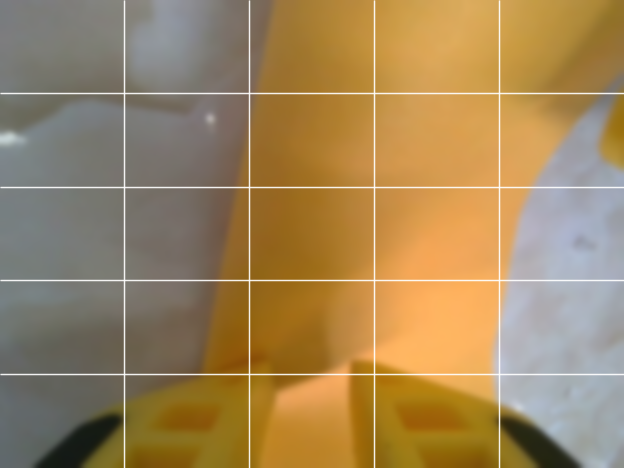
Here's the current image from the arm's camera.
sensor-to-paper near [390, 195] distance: 9 centimeters
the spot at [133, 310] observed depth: 7 centimeters
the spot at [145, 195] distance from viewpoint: 7 centimeters
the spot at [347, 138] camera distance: 8 centimeters
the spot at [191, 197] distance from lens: 7 centimeters
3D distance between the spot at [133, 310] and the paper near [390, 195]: 6 centimeters
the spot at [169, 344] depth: 8 centimeters
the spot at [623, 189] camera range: 13 centimeters
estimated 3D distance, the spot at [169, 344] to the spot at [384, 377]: 5 centimeters
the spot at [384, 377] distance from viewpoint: 8 centimeters
